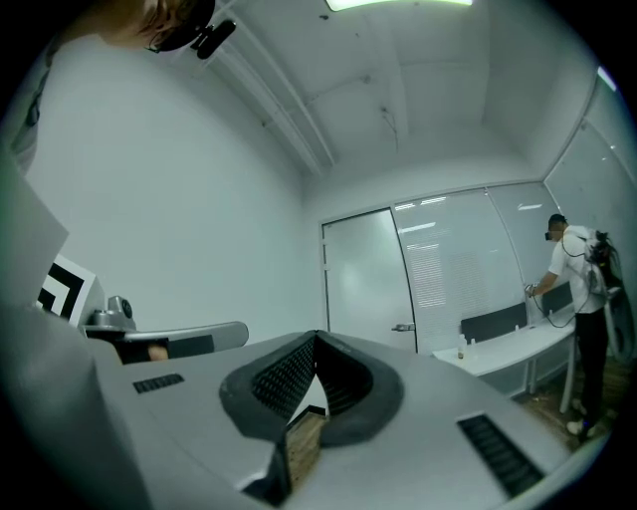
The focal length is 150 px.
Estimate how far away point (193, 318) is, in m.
0.666
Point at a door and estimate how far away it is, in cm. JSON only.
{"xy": [368, 279], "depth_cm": 158.0}
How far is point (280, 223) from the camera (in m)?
1.647
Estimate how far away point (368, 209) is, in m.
1.778
